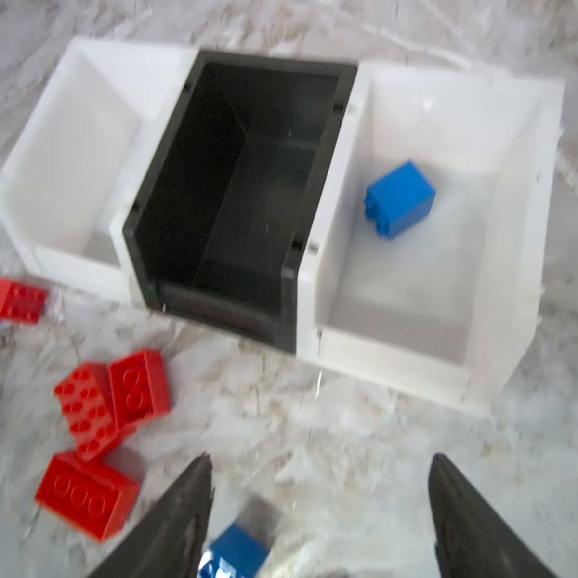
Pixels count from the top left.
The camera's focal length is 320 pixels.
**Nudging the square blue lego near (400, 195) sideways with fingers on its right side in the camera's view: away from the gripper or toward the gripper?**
Toward the gripper.

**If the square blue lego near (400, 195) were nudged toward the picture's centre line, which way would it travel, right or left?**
Left.

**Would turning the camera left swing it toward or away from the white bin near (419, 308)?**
Away from.

